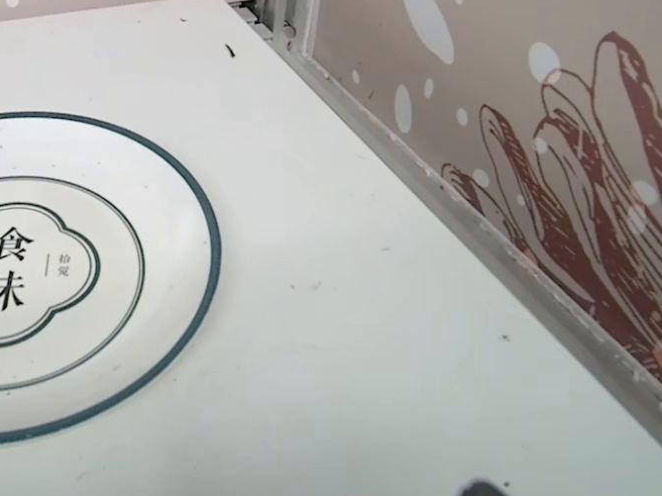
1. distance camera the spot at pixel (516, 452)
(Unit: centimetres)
Around 26.4 cm.
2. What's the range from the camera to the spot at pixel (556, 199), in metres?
The spot at pixel (556, 199) sits about 0.381 m away.
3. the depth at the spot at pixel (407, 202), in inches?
Somewhere near 13.9 in.
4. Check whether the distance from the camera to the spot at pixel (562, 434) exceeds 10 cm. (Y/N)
Y.
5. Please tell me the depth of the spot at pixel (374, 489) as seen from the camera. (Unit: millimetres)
240 mm, roughly.
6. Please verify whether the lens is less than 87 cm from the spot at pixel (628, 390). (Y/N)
Y.
